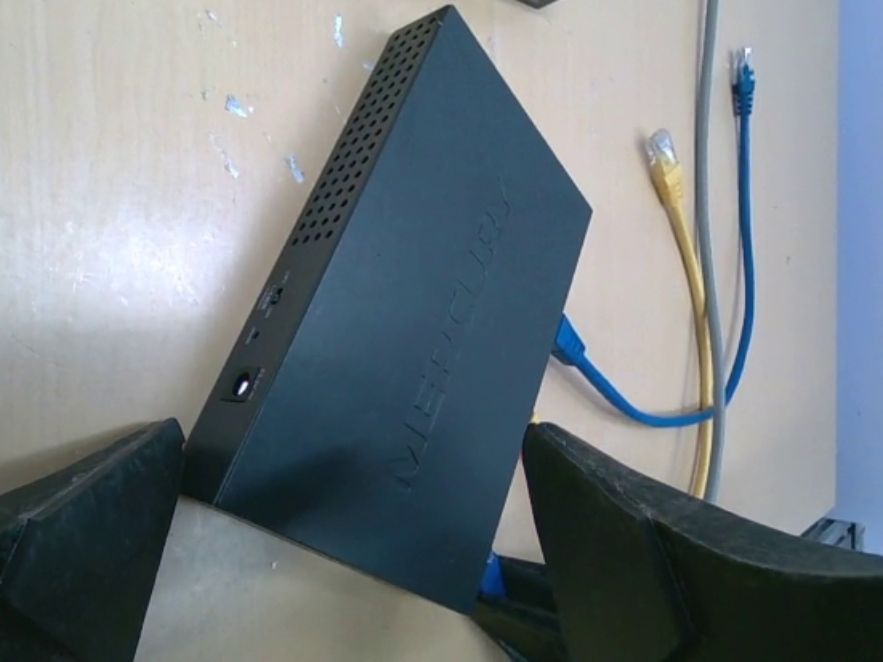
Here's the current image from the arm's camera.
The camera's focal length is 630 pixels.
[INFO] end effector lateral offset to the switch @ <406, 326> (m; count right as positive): 0.014
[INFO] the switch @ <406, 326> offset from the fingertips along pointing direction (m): 0.033
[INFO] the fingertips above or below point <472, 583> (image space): above
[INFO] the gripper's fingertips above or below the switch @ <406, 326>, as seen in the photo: below
